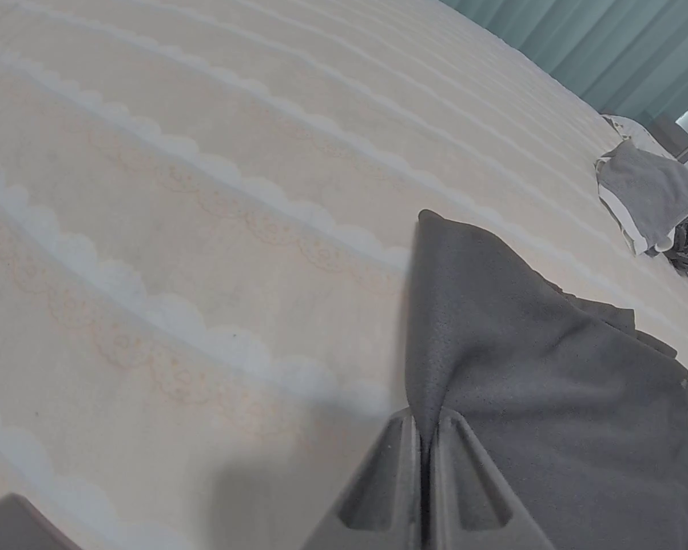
Say the depth of the point at 168,393. (Unit: mm) Answer in a sentence.
The camera sees the point at 168,393 at a depth of 100 mm.

Looking at this photo, what's the depth of the point at 528,49? (Unit: mm) Answer in a sentence.
The estimated depth of the point at 528,49 from the camera is 1000 mm.

Which sits closer to the camera, the point at 332,480 or the point at 593,128, in this frame? Answer in a sentence.
Between the point at 332,480 and the point at 593,128, the lens is nearest to the point at 332,480.

depth of the point at 605,370
(Unit: mm) Answer in a sentence.
From the viewpoint of this photo, the point at 605,370 is 143 mm away.

What is the distance between the camera and the point at 652,418? (Unit: mm) Answer in a sentence.
The point at 652,418 has a depth from the camera of 135 mm.

I want to know how far the point at 648,298 is from the camera. (Unit: mm) Answer in a sentence.
The depth of the point at 648,298 is 236 mm.

Give the 3D distance separating the point at 648,298 and the point at 168,393. (Unit: mm) Answer in a sentence.
As the crow flies, the point at 648,298 to the point at 168,393 is 445 mm.

